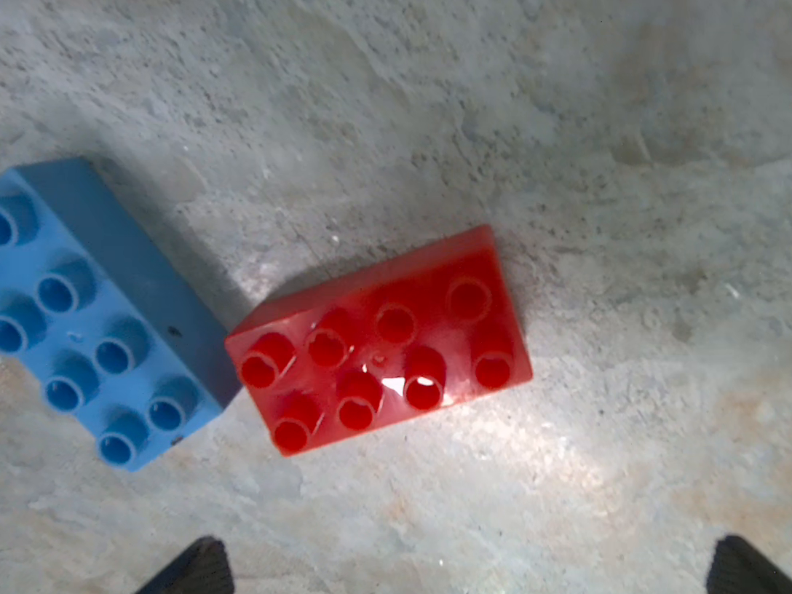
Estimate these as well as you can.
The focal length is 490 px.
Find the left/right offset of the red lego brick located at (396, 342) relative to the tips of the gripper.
For the red lego brick located at (396, 342): 16 mm left.
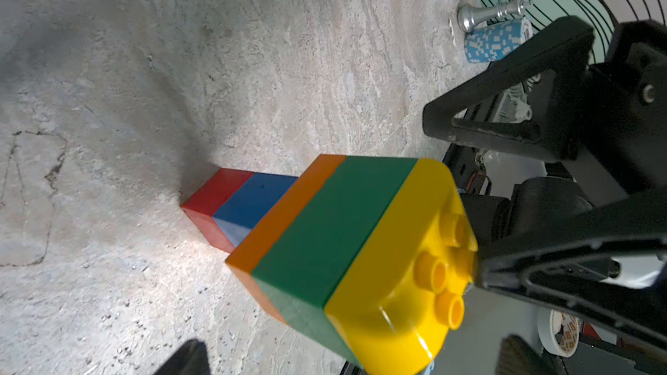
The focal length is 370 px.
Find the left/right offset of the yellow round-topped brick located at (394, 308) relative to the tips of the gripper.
For the yellow round-topped brick located at (394, 308): 11 mm right.
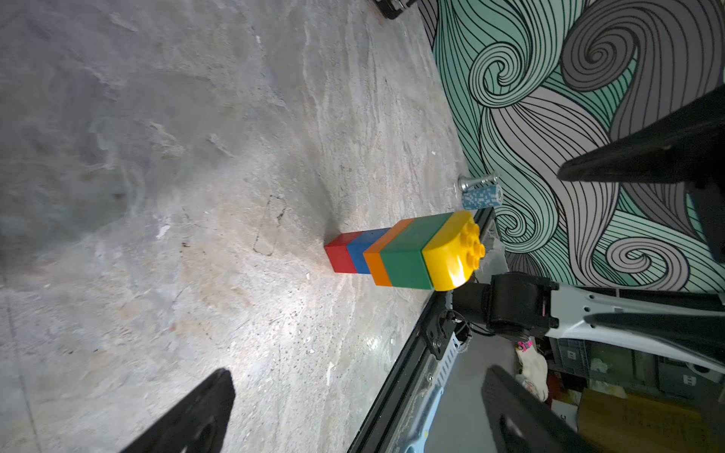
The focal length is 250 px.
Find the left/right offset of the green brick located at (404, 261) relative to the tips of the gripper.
For the green brick located at (404, 261): 36 mm right.
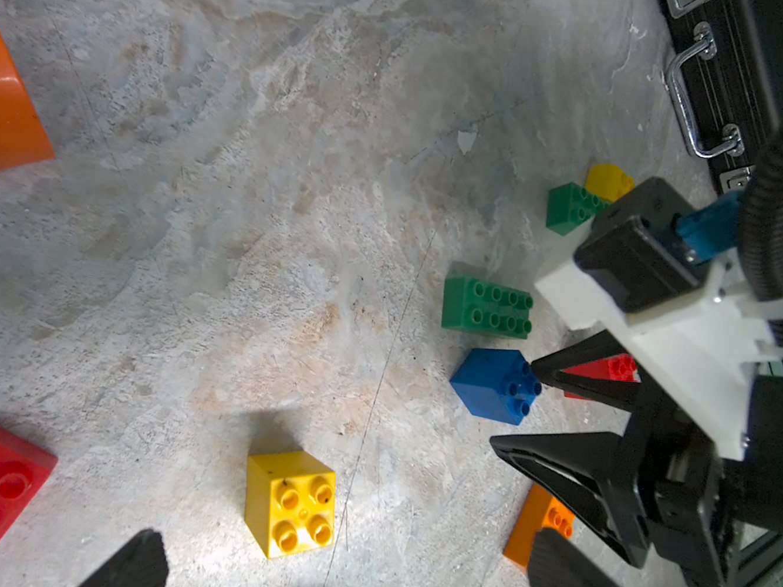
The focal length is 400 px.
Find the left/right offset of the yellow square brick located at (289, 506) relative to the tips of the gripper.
For the yellow square brick located at (289, 506): 25 mm left.
